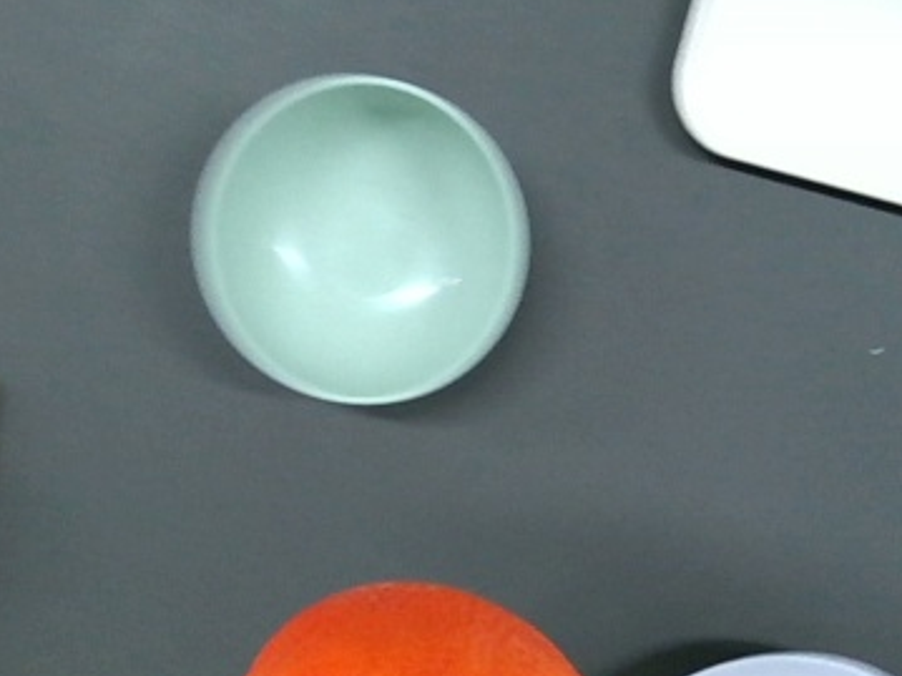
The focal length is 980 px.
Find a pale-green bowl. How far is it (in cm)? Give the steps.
Pixel: (358, 227)
Edge pixels: (192, 239), (528, 239)
Apparent size = 528 - 192 = 336 px
True size ≈ 14.0 cm
Distance = focal length · true size / apparent size = 980 · 14.0 / 336 = 40.8 cm
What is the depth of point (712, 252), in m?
0.470
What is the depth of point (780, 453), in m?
0.498
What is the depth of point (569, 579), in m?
0.507
